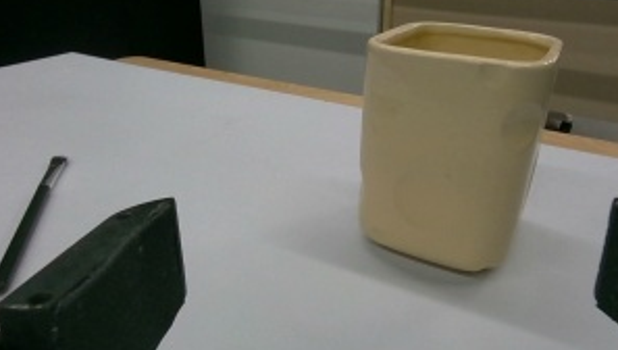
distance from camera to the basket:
can't see any basket
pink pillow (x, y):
not in view
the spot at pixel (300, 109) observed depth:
448 mm
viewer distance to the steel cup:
no steel cup in this image
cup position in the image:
(454, 140)
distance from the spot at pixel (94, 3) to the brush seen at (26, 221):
1305 mm
